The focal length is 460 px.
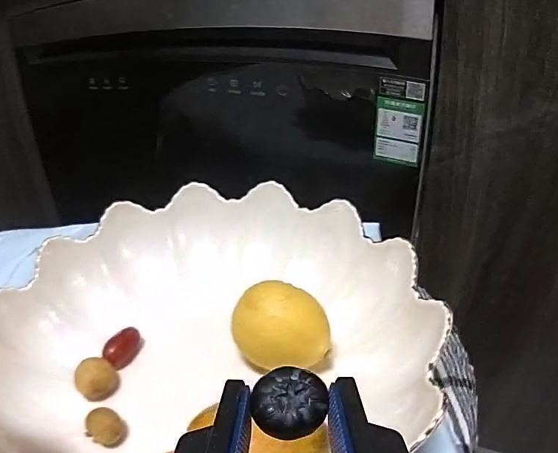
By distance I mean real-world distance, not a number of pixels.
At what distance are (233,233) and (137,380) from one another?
13.5 centimetres

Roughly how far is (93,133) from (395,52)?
0.43 metres

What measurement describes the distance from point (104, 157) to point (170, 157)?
0.13 metres

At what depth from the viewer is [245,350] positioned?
270 millimetres

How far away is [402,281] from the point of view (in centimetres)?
27.5

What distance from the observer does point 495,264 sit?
44.4 centimetres

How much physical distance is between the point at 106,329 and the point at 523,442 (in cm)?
61.3

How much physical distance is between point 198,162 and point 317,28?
9.01 inches

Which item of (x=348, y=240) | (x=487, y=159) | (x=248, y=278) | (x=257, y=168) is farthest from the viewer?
(x=257, y=168)

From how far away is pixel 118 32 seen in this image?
1.619 feet

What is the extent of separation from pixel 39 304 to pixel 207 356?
128 mm

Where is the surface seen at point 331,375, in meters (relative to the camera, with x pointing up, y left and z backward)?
(-0.094, -0.033, -0.276)

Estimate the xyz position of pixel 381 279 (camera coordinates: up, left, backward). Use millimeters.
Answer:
(-34, -67, -290)

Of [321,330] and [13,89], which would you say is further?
[13,89]

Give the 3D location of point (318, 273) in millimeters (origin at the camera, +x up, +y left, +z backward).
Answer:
(-34, -28, -326)

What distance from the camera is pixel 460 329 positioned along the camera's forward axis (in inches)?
20.05

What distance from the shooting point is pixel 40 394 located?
0.825 ft

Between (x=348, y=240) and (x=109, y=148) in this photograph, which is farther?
(x=109, y=148)

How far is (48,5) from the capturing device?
1.677 feet

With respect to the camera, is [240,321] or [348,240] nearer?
[240,321]

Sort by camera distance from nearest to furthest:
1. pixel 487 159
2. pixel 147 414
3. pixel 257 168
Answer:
1. pixel 147 414
2. pixel 487 159
3. pixel 257 168

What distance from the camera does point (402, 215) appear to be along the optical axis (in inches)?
18.33

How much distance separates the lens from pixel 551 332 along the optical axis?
45.1 cm
